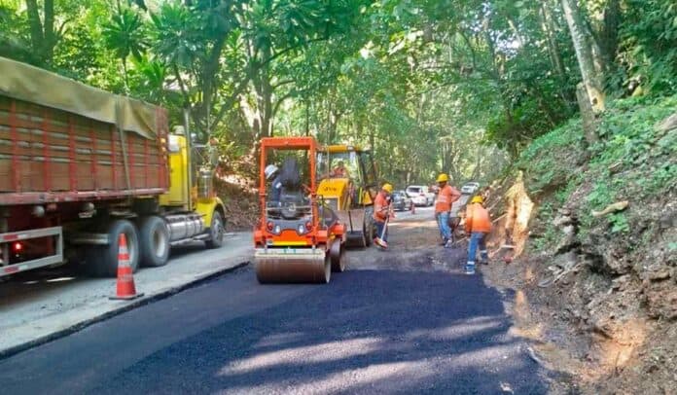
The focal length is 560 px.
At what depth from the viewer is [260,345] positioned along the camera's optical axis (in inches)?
215

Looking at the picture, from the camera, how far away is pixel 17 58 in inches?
552

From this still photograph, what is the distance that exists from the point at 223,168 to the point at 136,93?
585 centimetres

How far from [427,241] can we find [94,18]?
1285 centimetres

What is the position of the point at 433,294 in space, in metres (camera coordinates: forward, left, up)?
(7.66, -1.29, -1.31)

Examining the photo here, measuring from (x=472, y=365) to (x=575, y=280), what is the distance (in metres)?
2.45

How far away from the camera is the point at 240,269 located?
1043cm

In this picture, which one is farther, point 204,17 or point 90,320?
point 204,17

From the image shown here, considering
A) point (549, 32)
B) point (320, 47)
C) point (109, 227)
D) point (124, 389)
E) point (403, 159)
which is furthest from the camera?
point (403, 159)

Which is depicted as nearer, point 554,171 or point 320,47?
point 554,171

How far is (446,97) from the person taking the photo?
34.2m

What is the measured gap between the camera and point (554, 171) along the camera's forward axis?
31.6ft

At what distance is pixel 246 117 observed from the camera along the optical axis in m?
23.9

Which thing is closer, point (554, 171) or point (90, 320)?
point (90, 320)

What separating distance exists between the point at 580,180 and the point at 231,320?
5.41 m

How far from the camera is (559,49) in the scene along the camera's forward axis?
13164 mm

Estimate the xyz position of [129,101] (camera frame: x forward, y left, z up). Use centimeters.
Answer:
(974, 360, 165)

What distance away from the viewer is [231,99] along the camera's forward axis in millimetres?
17984

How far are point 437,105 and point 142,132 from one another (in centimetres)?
3060

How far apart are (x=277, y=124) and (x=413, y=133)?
1269cm

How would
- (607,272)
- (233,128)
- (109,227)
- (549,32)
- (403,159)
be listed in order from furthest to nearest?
(403,159)
(233,128)
(549,32)
(109,227)
(607,272)

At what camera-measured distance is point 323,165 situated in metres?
12.2

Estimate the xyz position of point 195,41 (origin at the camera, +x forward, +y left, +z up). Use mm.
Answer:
(15031, 3819, 4156)
